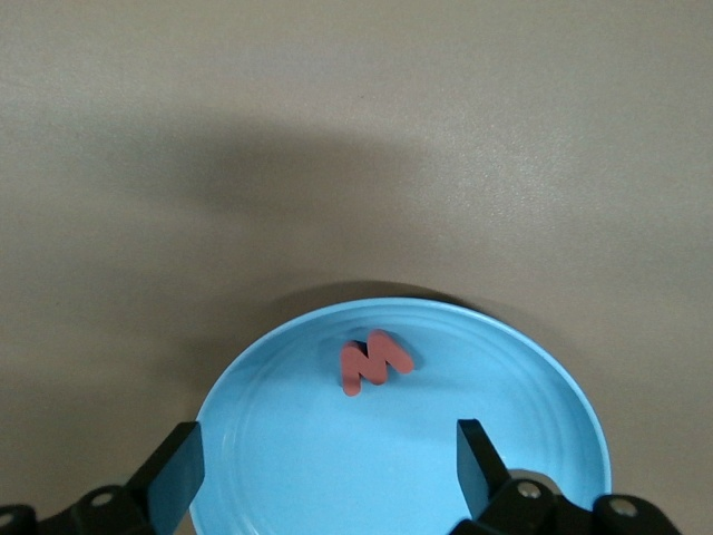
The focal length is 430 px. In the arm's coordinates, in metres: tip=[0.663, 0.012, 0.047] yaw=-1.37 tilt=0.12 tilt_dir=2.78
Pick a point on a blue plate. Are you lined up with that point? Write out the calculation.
Blue plate: pixel (305, 457)
Where the gripper would land: (341, 374)
Error right in the picture ≈ -0.020 m
Error up in the picture ≈ -0.049 m
Picture right, in the arm's axes = (cos(yaw), sin(yaw)) = (cos(-1.37), sin(-1.37)) = (0.199, -0.980)
Picture up, in the arm's axes = (-sin(yaw), cos(yaw)) = (0.980, 0.199)
Move = error right · picture right + error up · picture up = -0.020 · (0.199, -0.980) + (-0.049) · (0.980, 0.199) = (-0.052, 0.010) m
New position = tip + move = (0.663, 0.012) + (-0.052, 0.010) = (0.611, 0.022) m
Distance to move = √((-0.052)² + 0.010²) = 0.053 m
Lined up (within 0.02 m)? 0.053 ≥ 0.02, so no
